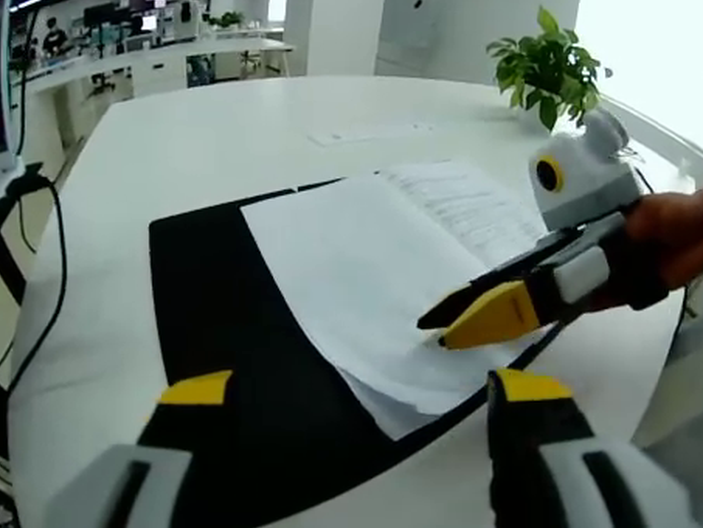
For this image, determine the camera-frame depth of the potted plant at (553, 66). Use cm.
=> 67.1 centimetres
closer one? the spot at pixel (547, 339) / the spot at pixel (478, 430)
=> the spot at pixel (478, 430)
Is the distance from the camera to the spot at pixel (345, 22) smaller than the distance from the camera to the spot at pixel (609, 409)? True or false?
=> false
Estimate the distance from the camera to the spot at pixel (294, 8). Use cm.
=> 227.8 centimetres
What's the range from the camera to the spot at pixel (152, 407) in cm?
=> 18.0 centimetres
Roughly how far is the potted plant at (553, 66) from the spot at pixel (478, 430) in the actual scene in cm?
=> 95.3 centimetres
